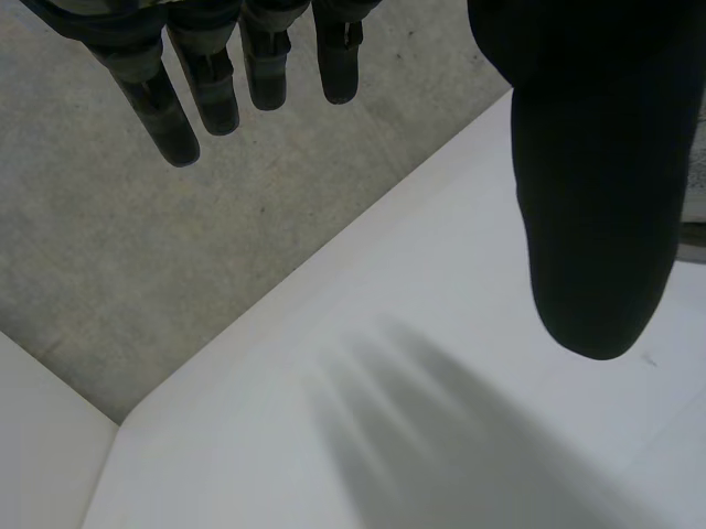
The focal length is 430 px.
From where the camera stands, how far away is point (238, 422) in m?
0.382

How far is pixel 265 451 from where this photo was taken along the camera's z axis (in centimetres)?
31.8

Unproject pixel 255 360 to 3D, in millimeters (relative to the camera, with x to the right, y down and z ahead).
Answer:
(-108, 102, 473)

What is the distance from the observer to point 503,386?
0.770 feet

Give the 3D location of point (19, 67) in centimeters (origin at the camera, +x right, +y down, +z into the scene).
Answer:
(-40.2, -24.1, 51.6)

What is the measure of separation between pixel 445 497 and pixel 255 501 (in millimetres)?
138

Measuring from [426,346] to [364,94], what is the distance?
47.2 centimetres

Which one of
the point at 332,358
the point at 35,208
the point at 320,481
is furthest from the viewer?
the point at 35,208

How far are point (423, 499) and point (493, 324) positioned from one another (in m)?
0.119

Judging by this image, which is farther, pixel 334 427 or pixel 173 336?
pixel 173 336

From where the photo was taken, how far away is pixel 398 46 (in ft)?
2.150

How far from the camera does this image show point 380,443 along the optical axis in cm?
25.4

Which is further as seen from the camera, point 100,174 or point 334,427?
point 100,174

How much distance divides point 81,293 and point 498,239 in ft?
1.776

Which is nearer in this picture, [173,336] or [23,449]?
[23,449]

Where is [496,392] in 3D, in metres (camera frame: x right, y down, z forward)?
(0.077, 0.068, 0.234)

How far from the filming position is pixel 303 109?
0.629 m

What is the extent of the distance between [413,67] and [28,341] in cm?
67.3

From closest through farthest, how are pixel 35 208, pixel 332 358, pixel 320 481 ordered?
pixel 320 481 → pixel 332 358 → pixel 35 208

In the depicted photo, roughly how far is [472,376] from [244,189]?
468 mm

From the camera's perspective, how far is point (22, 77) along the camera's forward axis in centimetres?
51.9

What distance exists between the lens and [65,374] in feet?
1.947

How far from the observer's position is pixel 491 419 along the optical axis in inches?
8.74
